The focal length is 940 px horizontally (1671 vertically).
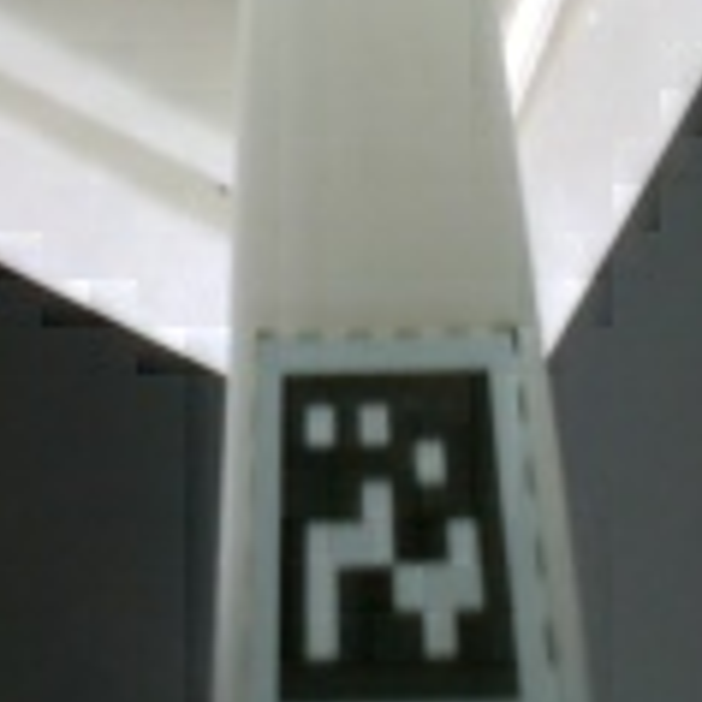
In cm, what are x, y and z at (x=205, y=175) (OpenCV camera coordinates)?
(-2.3, -1.6, 15.0)

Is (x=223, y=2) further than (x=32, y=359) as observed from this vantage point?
No

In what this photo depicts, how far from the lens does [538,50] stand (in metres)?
0.14

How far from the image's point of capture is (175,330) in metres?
0.16

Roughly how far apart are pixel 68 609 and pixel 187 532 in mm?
44

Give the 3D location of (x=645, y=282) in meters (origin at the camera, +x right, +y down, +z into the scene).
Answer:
(0.061, -0.008, 0.196)

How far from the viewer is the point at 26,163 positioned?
0.15 metres

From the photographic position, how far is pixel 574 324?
0.665ft

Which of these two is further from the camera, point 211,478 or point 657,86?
point 211,478

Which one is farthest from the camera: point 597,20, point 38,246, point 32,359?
point 32,359

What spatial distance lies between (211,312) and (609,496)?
0.11 meters

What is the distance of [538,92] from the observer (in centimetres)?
14.0

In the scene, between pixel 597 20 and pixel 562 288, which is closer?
pixel 597 20

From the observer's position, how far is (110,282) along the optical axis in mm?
158

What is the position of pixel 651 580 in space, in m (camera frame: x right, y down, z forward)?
(0.077, 0.033, 0.245)

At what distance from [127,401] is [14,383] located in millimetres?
26

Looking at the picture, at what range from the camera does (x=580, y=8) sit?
0.435 ft

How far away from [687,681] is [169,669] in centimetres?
14.7

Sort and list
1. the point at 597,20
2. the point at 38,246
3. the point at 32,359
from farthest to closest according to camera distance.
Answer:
the point at 32,359 → the point at 38,246 → the point at 597,20

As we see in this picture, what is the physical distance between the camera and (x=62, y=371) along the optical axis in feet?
0.70

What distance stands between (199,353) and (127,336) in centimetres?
5.0

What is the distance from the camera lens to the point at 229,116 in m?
0.15

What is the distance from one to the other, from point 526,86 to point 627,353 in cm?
7.7
